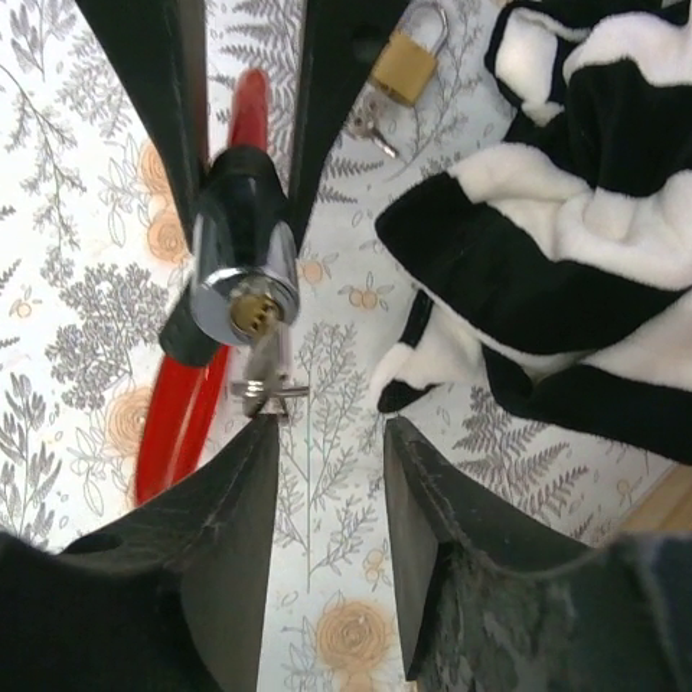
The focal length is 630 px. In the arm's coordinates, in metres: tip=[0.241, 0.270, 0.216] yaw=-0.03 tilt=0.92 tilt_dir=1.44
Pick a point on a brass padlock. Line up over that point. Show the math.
Brass padlock: at (407, 64)
Where the gripper would land: (288, 399)
Error right in the image ≈ 0.068 m
Error up in the image ≈ 0.194 m
Image right, in the arm's axes = (cos(yaw), sin(yaw)) = (cos(-0.03), sin(-0.03)) = (1.000, -0.030)
Image up, in the arm's axes = (-sin(yaw), cos(yaw)) = (0.030, 1.000)
Move = error right × image right + error up × image up = 0.068 × (1.000, -0.030) + 0.194 × (0.030, 1.000) = (0.074, 0.192) m
New position = tip + move = (0.241, 0.270) + (0.074, 0.192) = (0.315, 0.462) m
Length of the move = √(0.074² + 0.192²) = 0.206 m
Already lined up (within 0.02 m)? 0.206 ≥ 0.02, so no
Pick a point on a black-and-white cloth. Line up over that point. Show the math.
Black-and-white cloth: at (619, 248)
Where the gripper would land: (288, 399)
Error right in the image ≈ 0.146 m
Error up in the image ≈ 0.071 m
Image right, in the arm's axes = (cos(yaw), sin(yaw)) = (cos(-0.03), sin(-0.03)) = (1.000, -0.030)
Image up, in the arm's axes = (-sin(yaw), cos(yaw)) = (0.030, 1.000)
Move = error right × image right + error up × image up = 0.146 × (1.000, -0.030) + 0.071 × (0.030, 1.000) = (0.148, 0.067) m
New position = tip + move = (0.241, 0.270) + (0.148, 0.067) = (0.389, 0.337) m
Length of the move = √(0.148² + 0.067²) = 0.162 m
Already lined up (within 0.02 m)? 0.162 ≥ 0.02, so no
